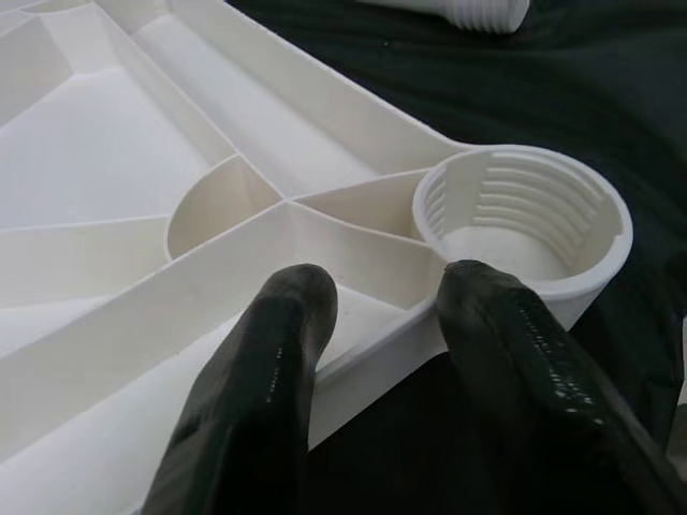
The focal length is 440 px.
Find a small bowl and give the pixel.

Small bowl not visible.

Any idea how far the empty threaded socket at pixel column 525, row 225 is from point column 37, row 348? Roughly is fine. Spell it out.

One hundred thirty-eight millimetres.

